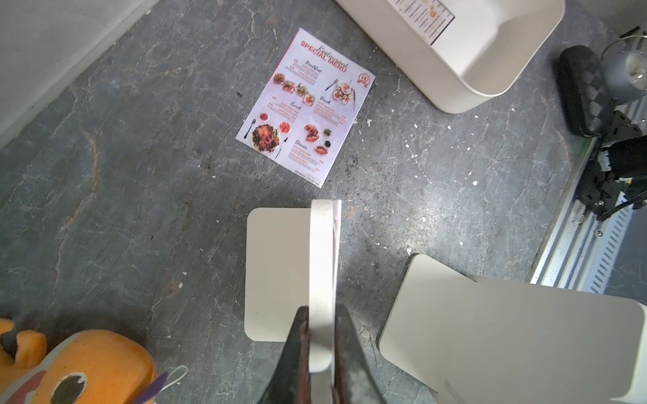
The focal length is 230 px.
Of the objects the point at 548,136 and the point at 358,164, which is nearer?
the point at 358,164

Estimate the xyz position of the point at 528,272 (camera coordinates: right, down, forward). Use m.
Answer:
(0.341, 0.123, 0.374)

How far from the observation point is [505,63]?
366 millimetres

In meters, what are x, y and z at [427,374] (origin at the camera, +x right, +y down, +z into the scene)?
(0.145, 0.235, 0.314)

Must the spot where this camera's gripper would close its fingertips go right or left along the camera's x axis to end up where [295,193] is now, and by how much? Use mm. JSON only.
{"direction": "left", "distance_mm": 40}

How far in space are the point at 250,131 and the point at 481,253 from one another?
0.403m

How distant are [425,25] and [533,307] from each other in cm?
42.0

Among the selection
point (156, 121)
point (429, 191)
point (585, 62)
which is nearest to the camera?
point (156, 121)

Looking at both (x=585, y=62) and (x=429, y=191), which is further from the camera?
(x=585, y=62)

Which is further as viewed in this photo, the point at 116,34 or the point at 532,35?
the point at 532,35

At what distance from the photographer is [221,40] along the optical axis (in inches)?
13.29

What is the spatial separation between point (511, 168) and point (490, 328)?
26.3 centimetres

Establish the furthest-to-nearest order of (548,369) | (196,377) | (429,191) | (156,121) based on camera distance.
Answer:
1. (429,191)
2. (156,121)
3. (196,377)
4. (548,369)

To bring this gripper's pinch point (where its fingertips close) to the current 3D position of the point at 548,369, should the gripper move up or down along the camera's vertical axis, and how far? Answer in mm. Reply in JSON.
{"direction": "down", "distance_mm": 89}

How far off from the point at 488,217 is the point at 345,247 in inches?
9.72

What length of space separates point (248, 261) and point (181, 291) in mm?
95

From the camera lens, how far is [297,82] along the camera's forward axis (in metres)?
0.348

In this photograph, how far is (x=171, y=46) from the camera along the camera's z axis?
32.5 cm

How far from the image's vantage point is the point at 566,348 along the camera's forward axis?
0.606 ft

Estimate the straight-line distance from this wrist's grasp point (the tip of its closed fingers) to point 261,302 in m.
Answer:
0.212

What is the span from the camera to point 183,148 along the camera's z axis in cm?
31.1

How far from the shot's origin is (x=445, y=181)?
1.212 ft

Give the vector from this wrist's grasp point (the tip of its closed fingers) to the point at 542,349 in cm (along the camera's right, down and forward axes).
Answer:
(19.5, 8.0, 10.6)

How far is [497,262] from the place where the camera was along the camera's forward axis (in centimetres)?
36.7

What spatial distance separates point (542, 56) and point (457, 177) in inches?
12.11

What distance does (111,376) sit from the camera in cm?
21.0

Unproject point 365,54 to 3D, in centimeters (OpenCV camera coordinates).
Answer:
(7.0, -21.5, 37.4)
